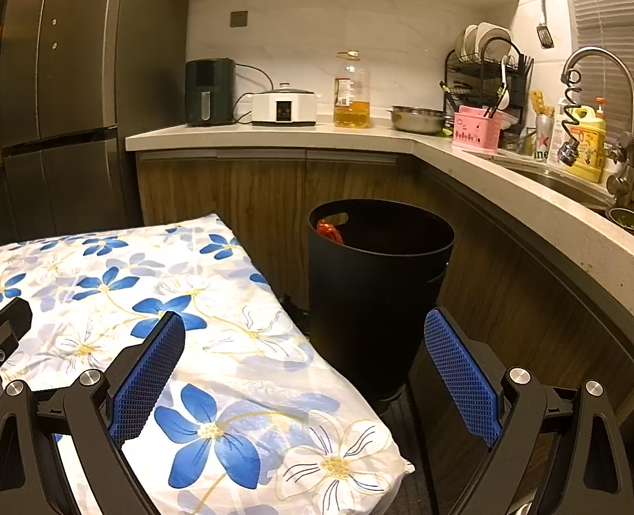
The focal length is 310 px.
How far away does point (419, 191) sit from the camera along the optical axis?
93.1 cm

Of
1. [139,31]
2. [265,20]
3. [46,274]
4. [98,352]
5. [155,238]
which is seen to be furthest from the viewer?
[265,20]

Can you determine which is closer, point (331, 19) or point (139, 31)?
point (139, 31)

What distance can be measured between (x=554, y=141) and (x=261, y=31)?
4.470 ft

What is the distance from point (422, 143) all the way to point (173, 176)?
82.5 centimetres

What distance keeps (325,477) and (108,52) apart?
115.1 centimetres

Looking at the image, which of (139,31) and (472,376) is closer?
(472,376)

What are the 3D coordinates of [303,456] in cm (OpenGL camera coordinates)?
(-1.0, -16.3, -21.4)

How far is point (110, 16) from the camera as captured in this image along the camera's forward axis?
1.902 ft

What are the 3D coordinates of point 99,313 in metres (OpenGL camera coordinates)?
(-0.271, -0.077, -0.312)

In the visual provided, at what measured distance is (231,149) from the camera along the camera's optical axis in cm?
92.9

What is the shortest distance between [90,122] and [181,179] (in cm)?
39.5

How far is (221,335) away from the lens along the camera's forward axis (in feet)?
1.070

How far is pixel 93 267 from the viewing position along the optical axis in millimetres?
400

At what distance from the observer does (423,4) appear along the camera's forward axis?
1.092 m

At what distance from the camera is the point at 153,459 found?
18.8 cm

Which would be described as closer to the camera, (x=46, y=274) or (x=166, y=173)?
(x=46, y=274)

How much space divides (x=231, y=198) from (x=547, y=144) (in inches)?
45.61

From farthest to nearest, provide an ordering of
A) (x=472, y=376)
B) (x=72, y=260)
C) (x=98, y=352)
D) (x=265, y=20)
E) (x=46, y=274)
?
1. (x=265, y=20)
2. (x=72, y=260)
3. (x=46, y=274)
4. (x=98, y=352)
5. (x=472, y=376)

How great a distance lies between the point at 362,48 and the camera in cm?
122.7

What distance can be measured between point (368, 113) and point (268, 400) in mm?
1219

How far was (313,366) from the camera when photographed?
30.4cm

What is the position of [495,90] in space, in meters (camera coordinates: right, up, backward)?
(0.794, 0.707, -1.033)
